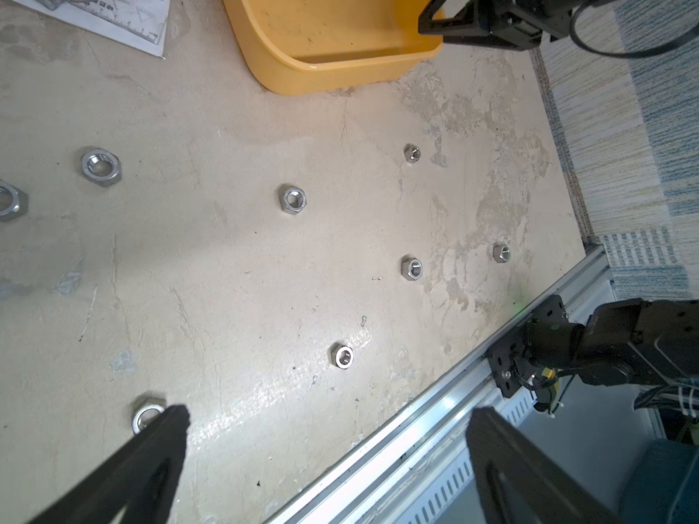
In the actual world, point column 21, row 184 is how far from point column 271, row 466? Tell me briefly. approx 29.0cm
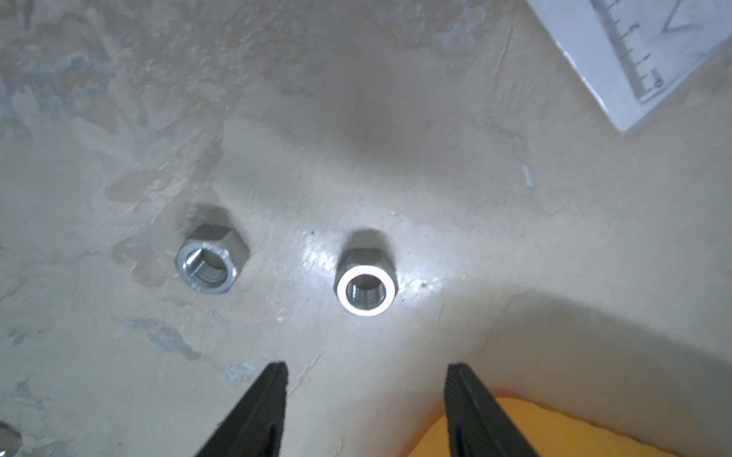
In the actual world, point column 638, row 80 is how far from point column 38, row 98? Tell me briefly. approx 20.7cm
